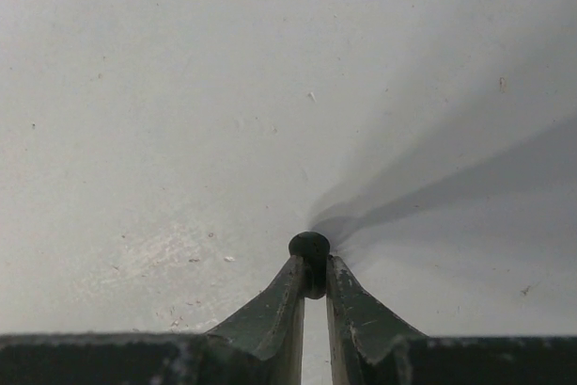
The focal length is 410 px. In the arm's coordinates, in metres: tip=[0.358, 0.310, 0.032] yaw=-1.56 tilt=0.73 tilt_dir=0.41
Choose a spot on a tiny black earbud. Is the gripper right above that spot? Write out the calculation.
Tiny black earbud: at (310, 248)
Going straight down, the gripper lands at: (329, 250)
Error right in the image ~ -0.005 m
Error up in the image ~ 0.004 m
Image right, in the arm's axes = (cos(yaw), sin(yaw)) = (cos(-1.56), sin(-1.56)) = (0.011, -1.000)
Image up, in the arm's axes = (-sin(yaw), cos(yaw)) = (1.000, 0.011)
Move = error right * image right + error up * image up = -0.005 * (0.011, -1.000) + 0.004 * (1.000, 0.011) = (0.004, 0.005) m
Target = tip + move = (0.358, 0.310) + (0.004, 0.005) = (0.362, 0.315) m
Length of the move = sqrt(0.004**2 + 0.005**2) = 0.006 m
Lined up (within 0.02 m)? 0.006 < 0.02, so yes
